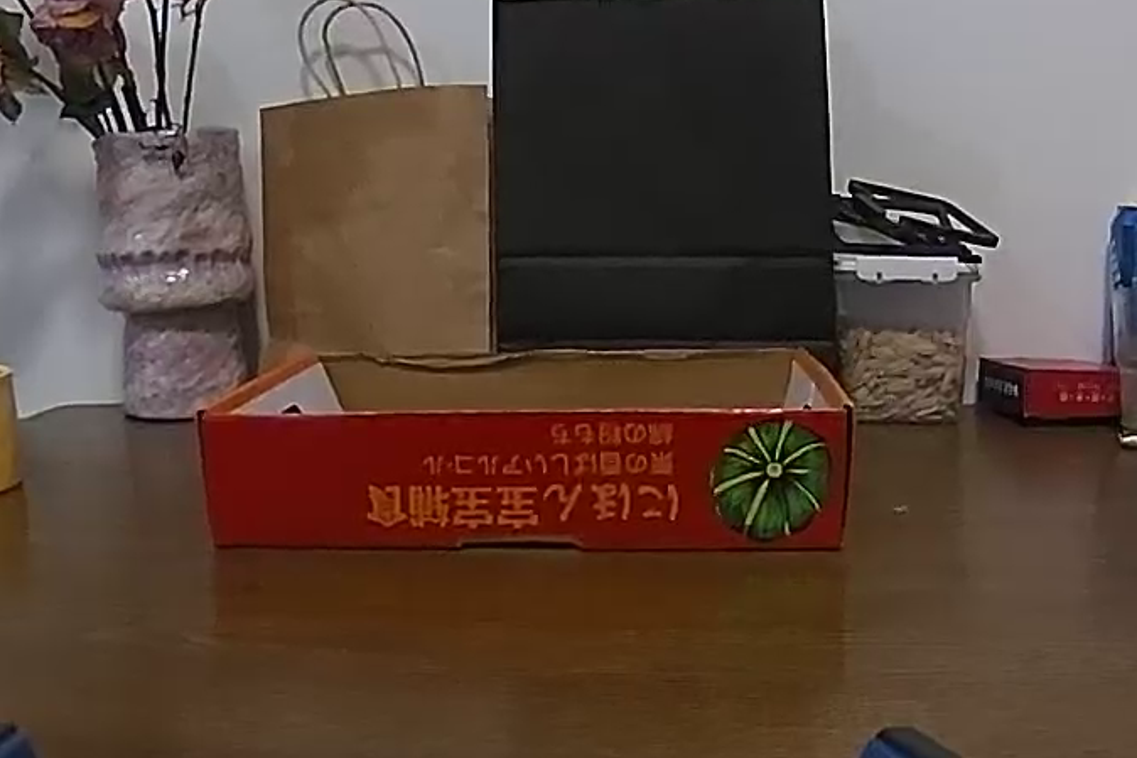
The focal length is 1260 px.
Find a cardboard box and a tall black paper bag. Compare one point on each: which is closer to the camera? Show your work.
Cardboard box: pixel (547, 444), depth ≈ 60.8 cm
Tall black paper bag: pixel (660, 124), depth ≈ 89.7 cm
Depths: 60.8 < 89.7
Closer to the camera: cardboard box
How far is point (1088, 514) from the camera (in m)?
0.637
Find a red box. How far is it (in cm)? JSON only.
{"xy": [1043, 390], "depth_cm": 86.9}
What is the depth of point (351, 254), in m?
1.017
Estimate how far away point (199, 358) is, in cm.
102.9
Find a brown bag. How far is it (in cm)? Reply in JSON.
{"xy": [378, 262], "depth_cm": 100.8}
